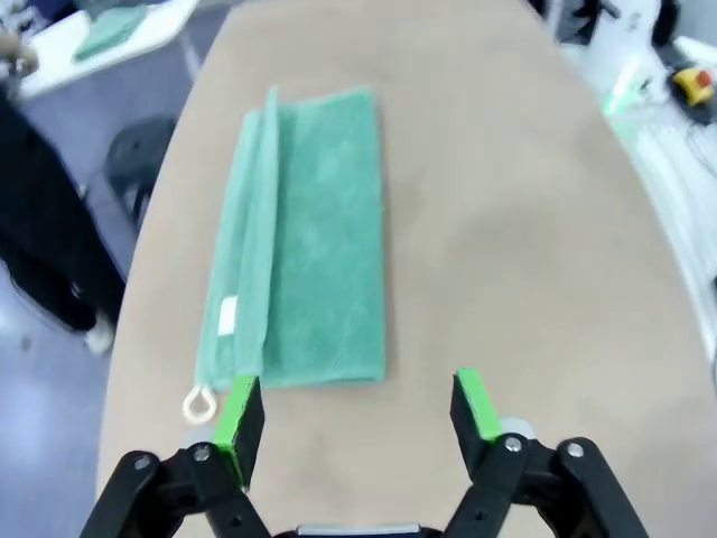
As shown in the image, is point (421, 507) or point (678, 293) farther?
point (678, 293)

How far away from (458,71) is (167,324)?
1.608ft

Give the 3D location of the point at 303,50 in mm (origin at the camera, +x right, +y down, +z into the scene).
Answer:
(-82, -355, 569)

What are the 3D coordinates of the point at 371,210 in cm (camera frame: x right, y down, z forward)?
(1.6, -6.7, 40.1)

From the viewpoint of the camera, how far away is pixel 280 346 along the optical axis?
0.342 meters

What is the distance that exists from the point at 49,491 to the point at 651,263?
1847 mm

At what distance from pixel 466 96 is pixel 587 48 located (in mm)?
456

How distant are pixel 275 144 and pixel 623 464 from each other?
479mm

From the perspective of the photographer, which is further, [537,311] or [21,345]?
[21,345]

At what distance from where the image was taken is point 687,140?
0.607 meters

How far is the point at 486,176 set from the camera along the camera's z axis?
1.358 ft

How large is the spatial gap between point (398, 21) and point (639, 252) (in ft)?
1.708

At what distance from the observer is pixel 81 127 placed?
212.6 centimetres

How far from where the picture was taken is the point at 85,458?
3.765 ft

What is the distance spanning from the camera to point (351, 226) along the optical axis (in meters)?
0.397

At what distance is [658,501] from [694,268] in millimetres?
422

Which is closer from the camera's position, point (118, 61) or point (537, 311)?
point (537, 311)

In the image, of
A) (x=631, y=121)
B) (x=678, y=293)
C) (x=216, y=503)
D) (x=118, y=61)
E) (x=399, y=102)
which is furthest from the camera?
(x=118, y=61)

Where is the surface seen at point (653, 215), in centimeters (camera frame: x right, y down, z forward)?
(34.0, -7.0, 37.2)

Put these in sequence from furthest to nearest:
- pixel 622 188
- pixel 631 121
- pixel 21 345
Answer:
pixel 21 345 → pixel 631 121 → pixel 622 188

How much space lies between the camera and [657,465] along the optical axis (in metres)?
0.254

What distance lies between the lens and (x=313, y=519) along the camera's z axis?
10.70 inches

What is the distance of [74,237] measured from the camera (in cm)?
97.0
